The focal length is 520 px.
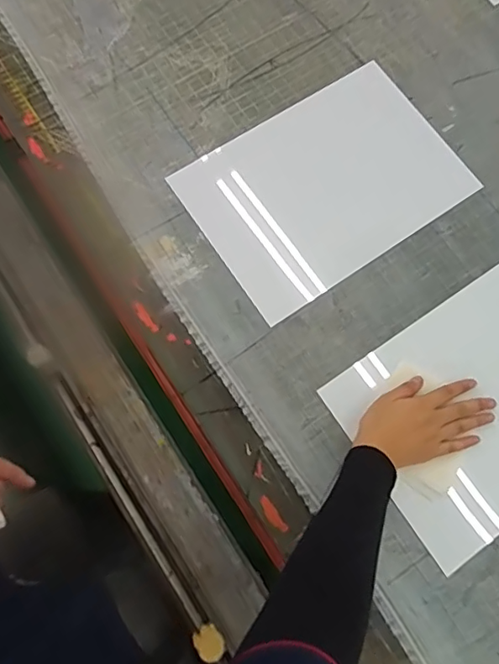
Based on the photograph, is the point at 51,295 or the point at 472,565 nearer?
the point at 472,565

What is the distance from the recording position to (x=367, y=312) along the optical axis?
2.117ft

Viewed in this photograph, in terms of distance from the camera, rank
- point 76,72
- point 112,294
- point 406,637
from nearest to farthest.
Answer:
point 406,637, point 112,294, point 76,72

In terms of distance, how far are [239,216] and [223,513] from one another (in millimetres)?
389

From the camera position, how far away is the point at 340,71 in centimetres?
73.0

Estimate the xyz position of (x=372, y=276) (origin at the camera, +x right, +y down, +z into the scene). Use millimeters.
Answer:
(159, -72, 656)

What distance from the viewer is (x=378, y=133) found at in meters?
0.704

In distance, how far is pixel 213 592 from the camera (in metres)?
0.559

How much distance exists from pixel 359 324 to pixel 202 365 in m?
0.200

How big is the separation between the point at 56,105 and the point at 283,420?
0.532 metres

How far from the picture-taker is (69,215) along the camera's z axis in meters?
0.702

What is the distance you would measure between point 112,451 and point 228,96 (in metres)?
0.500

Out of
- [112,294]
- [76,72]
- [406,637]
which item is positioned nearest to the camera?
[406,637]

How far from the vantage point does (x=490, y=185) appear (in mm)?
668

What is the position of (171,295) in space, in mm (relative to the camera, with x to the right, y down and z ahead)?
(-96, -46, 665)

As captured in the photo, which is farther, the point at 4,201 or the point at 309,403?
the point at 4,201

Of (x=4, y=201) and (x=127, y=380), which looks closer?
(x=127, y=380)

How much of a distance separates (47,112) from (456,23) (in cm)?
60.3

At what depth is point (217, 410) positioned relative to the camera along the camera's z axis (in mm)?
628

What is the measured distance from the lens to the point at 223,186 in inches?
27.96

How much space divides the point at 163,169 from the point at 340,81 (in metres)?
0.280

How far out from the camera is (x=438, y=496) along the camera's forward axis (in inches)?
22.69

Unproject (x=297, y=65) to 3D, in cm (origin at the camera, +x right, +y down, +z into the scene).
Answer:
(7.0, -38.4, 73.3)
